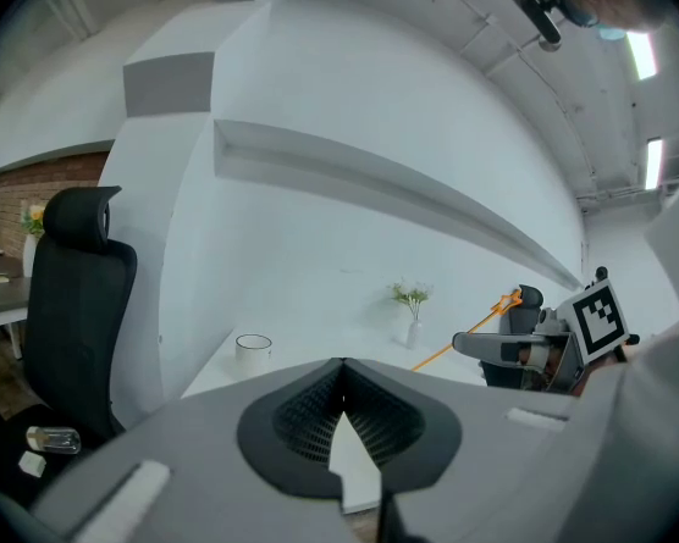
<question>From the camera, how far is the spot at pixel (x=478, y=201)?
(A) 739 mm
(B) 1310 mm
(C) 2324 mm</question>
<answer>A</answer>
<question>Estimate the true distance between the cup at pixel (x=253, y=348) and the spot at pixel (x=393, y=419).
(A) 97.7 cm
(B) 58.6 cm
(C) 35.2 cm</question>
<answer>C</answer>
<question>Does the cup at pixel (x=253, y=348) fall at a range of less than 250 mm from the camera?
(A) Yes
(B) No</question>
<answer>B</answer>
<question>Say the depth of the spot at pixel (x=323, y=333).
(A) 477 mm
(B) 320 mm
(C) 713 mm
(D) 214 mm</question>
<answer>C</answer>
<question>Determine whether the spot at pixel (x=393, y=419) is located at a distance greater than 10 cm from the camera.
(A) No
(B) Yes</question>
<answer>A</answer>
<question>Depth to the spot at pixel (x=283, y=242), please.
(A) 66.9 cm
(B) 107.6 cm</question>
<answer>A</answer>
